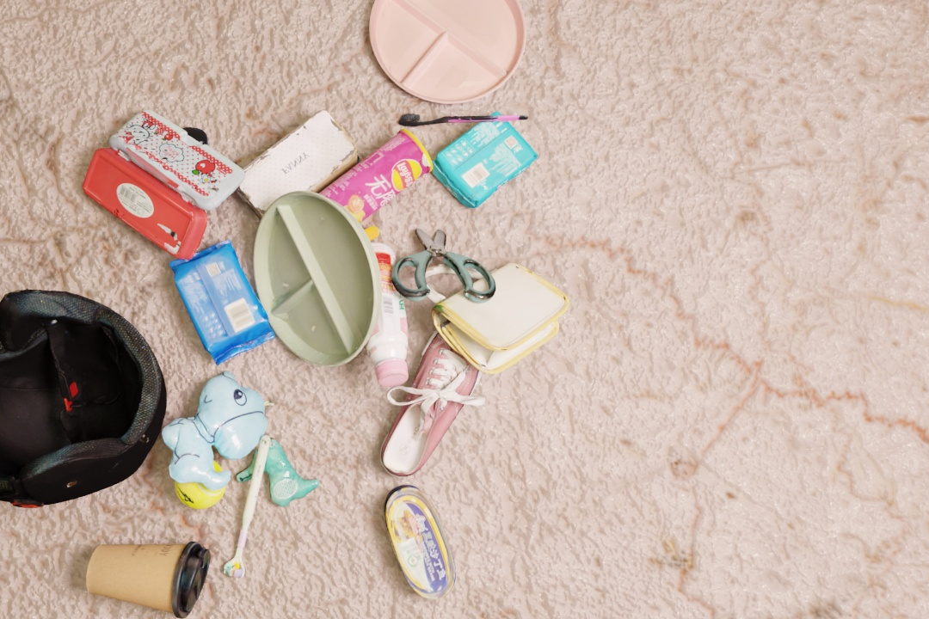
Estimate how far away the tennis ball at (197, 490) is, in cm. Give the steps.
Opposite edges: (175, 493), (222, 468)
Real size ~ 6.9 cm
Size in pixels = sqrt((222 - 175)**2 + (493 - 468)**2) = 53 px
Focal length ~ 790 px
Depth = focal length * real size / size in pixels = 790 * 6.9 / 53 = 102.8 cm
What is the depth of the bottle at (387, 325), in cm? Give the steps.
Opposite edges: (385, 244), (387, 389)
Real size ~ 19.1 cm
Size in pixels = sqrt((387 - 385)**2 + (389 - 244)**2) = 145 px
Depth = focal length * real size / size in pixels = 790 * 19.1 / 145 = 104.1 cm
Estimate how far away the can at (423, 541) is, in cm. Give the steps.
Opposite edges: (399, 486), (438, 598)
Real size ~ 15.6 cm
Size in pixels = sqrt((438 - 399)**2 + (598 - 486)**2) = 119 px
Depth = focal length * real size / size in pixels = 790 * 15.6 / 119 = 103.6 cm
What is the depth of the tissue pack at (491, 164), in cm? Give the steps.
Opposite edges: (446, 188), (518, 132)
Real size ~ 12.9 cm
Size in pixels = sqrt((518 - 446)**2 + (188 - 132)**2) = 91 px
Depth = focal length * real size / size in pixels = 790 * 12.9 / 91 = 112.0 cm
